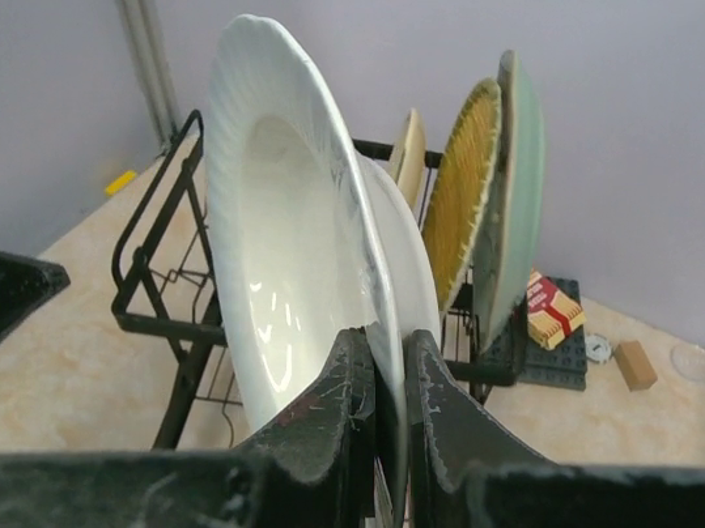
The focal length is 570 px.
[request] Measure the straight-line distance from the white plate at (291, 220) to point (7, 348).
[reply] 0.544 meters
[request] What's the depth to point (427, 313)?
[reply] Roughly 0.138 meters.
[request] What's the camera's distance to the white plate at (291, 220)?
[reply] Around 0.219 meters.
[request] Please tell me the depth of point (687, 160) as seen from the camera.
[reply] That's 0.516 meters.
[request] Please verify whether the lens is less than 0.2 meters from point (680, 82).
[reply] no
